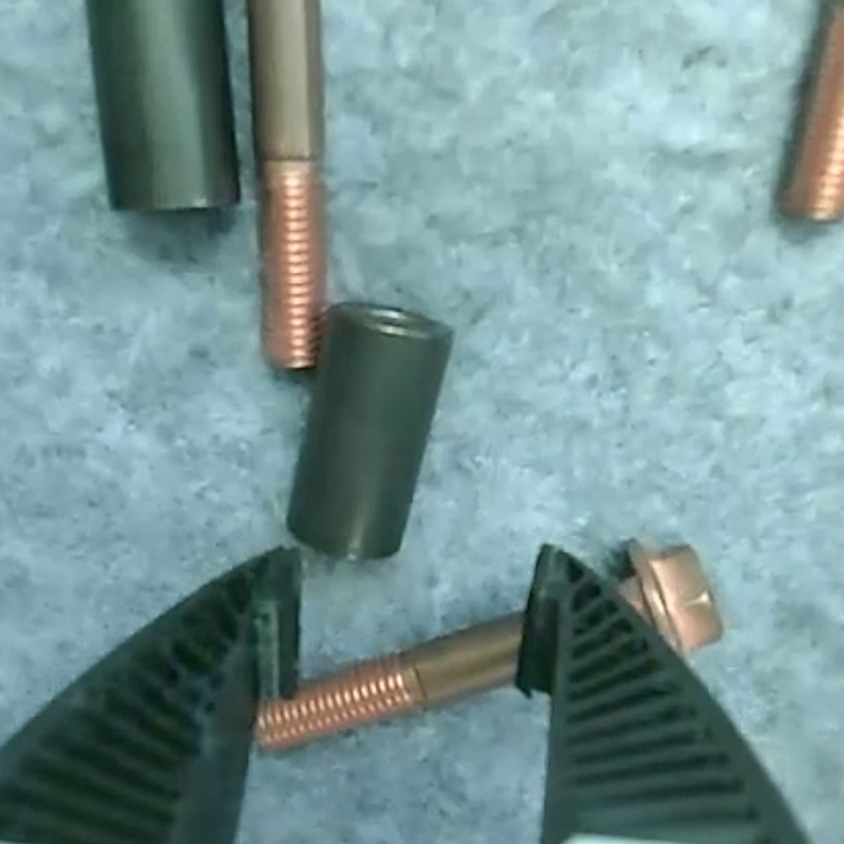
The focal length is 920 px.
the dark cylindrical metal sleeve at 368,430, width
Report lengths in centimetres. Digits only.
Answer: 1.7
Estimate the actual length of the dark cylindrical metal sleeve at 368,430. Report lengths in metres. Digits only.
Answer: 0.036
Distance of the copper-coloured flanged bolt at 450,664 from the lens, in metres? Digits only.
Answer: 0.142
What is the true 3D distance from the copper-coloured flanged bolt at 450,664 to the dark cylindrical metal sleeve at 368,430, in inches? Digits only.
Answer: 1.6
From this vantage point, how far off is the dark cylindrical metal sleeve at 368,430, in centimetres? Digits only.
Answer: 12.6
